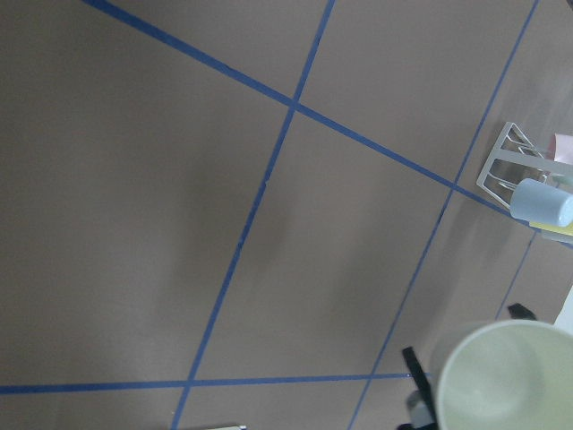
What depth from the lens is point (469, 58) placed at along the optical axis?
0.674 m

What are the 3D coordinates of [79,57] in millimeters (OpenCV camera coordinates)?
(-190, -146, 380)

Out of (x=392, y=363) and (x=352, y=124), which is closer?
(x=352, y=124)

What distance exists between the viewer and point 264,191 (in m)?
0.538

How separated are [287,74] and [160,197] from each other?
0.689 ft

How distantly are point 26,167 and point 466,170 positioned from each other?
2.265ft

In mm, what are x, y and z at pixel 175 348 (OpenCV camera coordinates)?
(-143, 169, 538)

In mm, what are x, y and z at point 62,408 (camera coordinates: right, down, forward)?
(-259, 220, 477)

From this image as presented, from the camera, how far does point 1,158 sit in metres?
0.371

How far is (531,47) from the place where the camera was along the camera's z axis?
76.1 centimetres

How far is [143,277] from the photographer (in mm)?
483

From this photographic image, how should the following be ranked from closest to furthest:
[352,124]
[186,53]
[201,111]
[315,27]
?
[186,53]
[201,111]
[315,27]
[352,124]

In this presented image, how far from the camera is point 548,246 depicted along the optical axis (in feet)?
3.543

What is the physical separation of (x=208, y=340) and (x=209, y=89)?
1.072ft

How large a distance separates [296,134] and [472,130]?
1.245ft

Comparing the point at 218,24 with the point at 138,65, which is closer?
the point at 138,65

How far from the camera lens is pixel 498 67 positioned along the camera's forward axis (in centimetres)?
72.4

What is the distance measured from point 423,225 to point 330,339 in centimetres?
26.2

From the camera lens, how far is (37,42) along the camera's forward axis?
1.177 ft

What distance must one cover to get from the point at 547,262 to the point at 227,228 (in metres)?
0.970

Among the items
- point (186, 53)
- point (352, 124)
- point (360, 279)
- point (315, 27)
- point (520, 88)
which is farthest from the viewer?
point (520, 88)

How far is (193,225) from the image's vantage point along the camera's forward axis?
49.8 centimetres

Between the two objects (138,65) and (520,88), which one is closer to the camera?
(138,65)
